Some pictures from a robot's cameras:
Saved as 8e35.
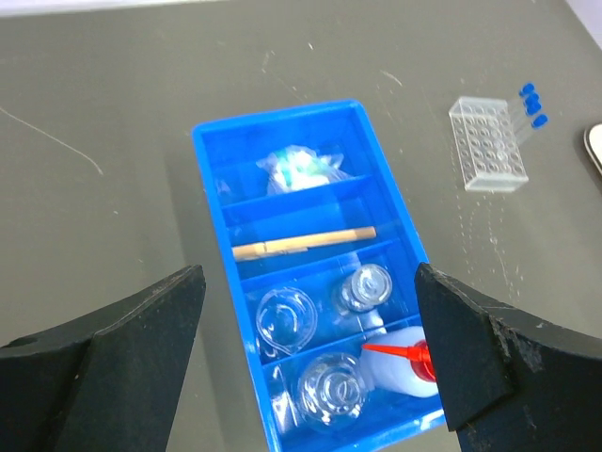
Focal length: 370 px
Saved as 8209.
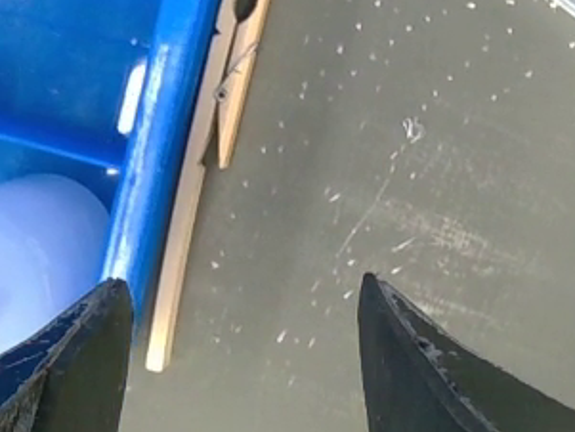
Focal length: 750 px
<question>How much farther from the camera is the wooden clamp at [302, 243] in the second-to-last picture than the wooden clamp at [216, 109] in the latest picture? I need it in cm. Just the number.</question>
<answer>13.3</answer>
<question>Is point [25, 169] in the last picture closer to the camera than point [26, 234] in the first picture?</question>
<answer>Yes</answer>
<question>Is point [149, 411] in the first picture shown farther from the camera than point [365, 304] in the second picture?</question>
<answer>No</answer>
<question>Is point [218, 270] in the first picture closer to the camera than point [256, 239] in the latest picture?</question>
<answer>No</answer>
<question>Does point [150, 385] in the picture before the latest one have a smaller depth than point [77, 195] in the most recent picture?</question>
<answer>Yes</answer>
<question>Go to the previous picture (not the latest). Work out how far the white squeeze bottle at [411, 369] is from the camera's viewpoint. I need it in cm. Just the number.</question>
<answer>29.7</answer>
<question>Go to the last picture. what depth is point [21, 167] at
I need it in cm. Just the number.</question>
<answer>30.4</answer>
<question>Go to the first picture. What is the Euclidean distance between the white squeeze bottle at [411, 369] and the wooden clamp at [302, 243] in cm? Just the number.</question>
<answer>18.7</answer>
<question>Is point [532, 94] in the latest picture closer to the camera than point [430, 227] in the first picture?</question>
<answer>Yes</answer>
